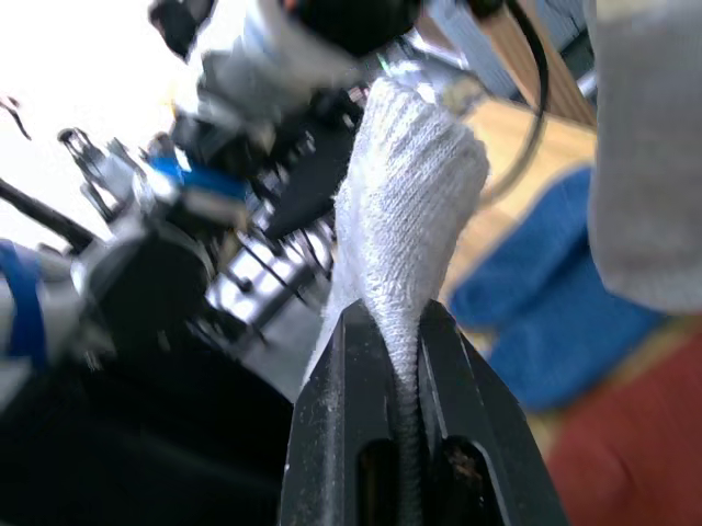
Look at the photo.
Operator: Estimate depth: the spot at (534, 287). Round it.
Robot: Approximately 0.35 metres.
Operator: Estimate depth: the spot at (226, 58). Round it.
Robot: Approximately 0.21 metres.
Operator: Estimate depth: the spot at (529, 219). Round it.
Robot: Approximately 0.40 metres.
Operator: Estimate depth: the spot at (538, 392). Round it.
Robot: Approximately 0.29 metres.
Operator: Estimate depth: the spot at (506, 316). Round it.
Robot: Approximately 0.35 metres.
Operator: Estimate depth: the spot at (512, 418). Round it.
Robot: Approximately 0.06 metres.
